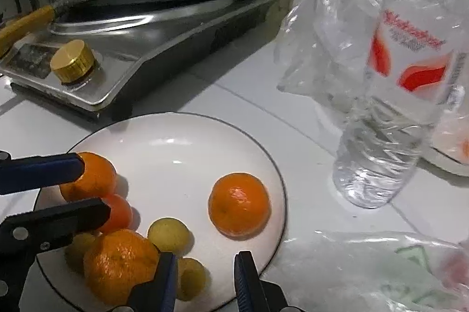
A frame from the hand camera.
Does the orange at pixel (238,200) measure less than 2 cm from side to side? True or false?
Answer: False.
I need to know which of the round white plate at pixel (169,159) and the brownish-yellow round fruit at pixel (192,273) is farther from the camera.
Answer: round white plate
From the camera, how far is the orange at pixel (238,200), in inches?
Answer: 6.6
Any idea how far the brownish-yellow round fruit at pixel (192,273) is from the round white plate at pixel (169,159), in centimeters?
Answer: 11.4
